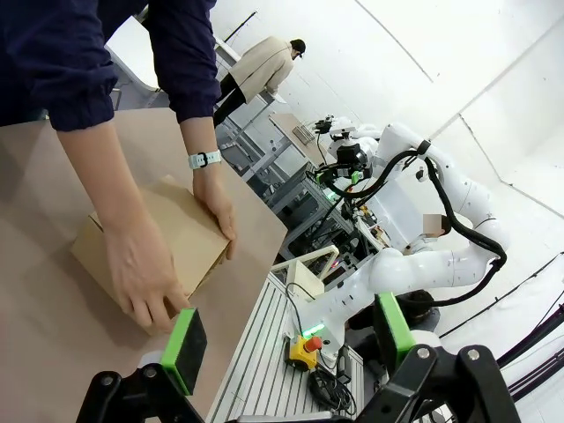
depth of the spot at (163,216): 0.5 metres
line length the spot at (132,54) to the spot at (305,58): 3.2 metres
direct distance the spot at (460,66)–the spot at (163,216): 4.3 metres
